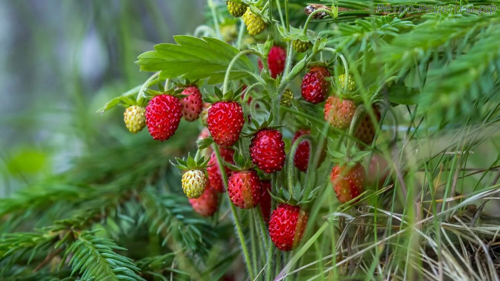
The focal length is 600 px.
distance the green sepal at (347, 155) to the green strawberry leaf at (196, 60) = 5.8 centimeters
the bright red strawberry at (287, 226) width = 1.1 centimeters
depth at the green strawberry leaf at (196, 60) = 19.5 centimeters
